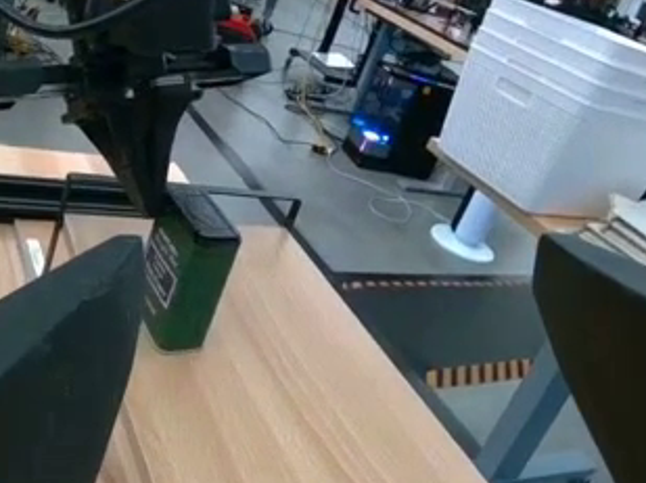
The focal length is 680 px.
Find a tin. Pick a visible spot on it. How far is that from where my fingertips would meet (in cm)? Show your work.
Where the fingertips would meet: pixel (339, 264), depth ≈ 10.9 cm
Tin: pixel (187, 277), depth ≈ 38.9 cm
Ahead = object depth - fingertip depth = 38.9 - 10.9 = 28.0 cm
Right of the fingertips ≈ -6.0 cm
Down from the fingertips ≈ 5.5 cm
Total distance = √(ahead² + right² + down²) = √(28.0² + (-6.0)² + 5.5²) = 29.2 cm
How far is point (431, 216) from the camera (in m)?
3.200
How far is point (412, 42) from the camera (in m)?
3.732
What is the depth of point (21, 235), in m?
0.709
